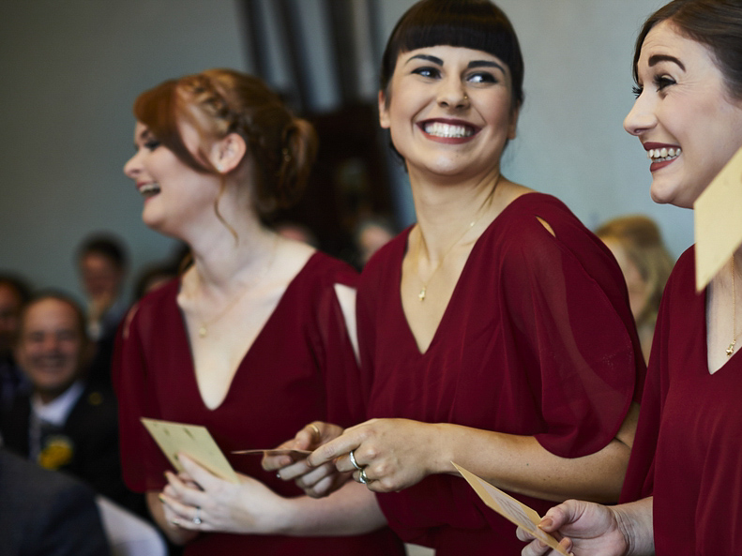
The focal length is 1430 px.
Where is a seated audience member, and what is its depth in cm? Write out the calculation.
Position in the image: (102, 301)
Endpoints: (102, 389), (103, 233)
Size in the image = √((103 - 102)² + (389 - 233)²) = 156 px
Actual size ≈ 46.9 cm
Distance from the camera = focal length · actual size / size in the image = 1430 · 46.9 / 156 = 429.9 cm
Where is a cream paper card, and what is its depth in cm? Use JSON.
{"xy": [732, 210], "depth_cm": 116.5}
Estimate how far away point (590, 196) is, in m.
2.382
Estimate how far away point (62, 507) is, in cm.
190.8
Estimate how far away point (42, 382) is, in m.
2.867
